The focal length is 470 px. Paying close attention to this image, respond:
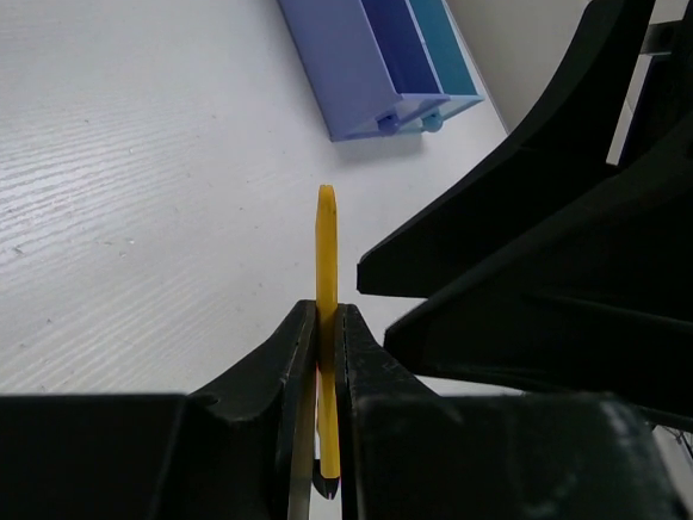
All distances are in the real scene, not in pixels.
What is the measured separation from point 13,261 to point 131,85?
12.2 cm

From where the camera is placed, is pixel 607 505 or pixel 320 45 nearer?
pixel 607 505

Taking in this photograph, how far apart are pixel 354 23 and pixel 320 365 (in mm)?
289

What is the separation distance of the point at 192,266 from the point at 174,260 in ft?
0.04

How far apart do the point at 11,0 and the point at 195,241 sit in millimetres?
149

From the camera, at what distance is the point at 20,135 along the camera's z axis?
21.9cm

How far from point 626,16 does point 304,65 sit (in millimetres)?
286

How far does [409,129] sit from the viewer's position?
0.45 meters

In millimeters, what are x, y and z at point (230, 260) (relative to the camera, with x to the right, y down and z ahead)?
(-70, 0, 284)

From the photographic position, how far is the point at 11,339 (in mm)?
196

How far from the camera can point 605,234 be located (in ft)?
0.32

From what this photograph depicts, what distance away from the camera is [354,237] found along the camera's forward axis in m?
0.37

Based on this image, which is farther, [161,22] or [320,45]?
[320,45]

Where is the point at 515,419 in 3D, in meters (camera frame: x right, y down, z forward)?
(0.012, 0.011, 0.033)

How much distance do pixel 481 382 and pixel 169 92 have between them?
0.26 meters

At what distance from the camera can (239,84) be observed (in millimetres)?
326

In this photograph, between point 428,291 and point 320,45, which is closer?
point 428,291

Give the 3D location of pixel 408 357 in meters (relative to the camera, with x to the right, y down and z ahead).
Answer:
(0.014, 0.022, 0.107)

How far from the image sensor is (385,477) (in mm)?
30

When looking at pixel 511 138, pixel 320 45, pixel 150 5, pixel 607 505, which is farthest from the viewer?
pixel 320 45

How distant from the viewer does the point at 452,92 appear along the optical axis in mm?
446

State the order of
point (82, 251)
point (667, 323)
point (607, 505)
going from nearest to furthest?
point (607, 505)
point (667, 323)
point (82, 251)

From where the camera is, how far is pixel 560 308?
104mm
